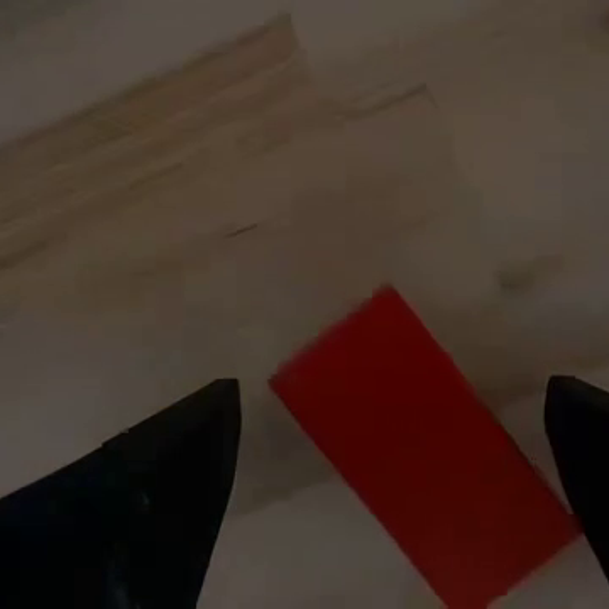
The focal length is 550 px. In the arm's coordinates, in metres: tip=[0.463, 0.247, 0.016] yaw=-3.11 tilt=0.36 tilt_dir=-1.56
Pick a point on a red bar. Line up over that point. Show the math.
Red bar: pixel (422, 444)
Where the gripper would land: (399, 405)
Offset right in the image: about 0.004 m
Offset up in the image: about -0.006 m
Image right, in the arm's axes = (cos(yaw), sin(yaw)) = (cos(-3.11), sin(-3.11)) = (-1.000, -0.032)
Image up, in the arm's axes = (-sin(yaw), cos(yaw)) = (0.032, -1.000)
Move = offset right * image right + offset up * image up = 0.004 * (-1.000, -0.032) + (-0.006) * (0.032, -1.000) = (-0.004, 0.006) m
New position = tip + move = (0.463, 0.247) + (-0.004, 0.006) = (0.459, 0.253) m
Length of the move = sqrt((-0.004)^2 + 0.006^2) = 0.007 m
Lined up to begin with (within 0.02 m)? 0.007 < 0.02, so yes
